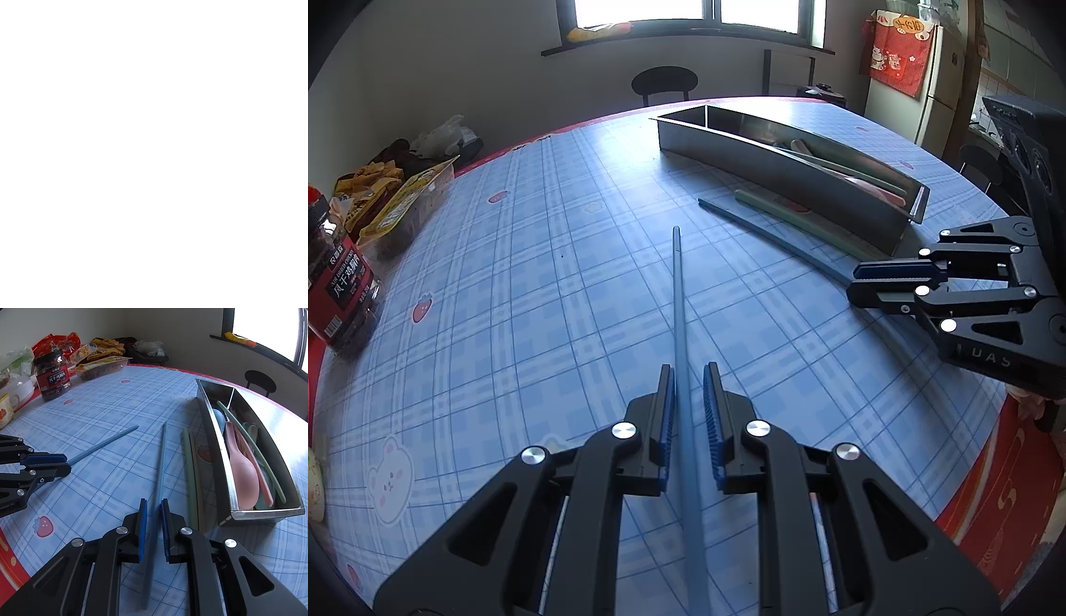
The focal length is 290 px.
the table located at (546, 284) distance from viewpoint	17.3 centimeters
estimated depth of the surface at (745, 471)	6.5 centimeters
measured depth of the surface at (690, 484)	10.2 centimeters
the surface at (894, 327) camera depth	14.3 centimeters
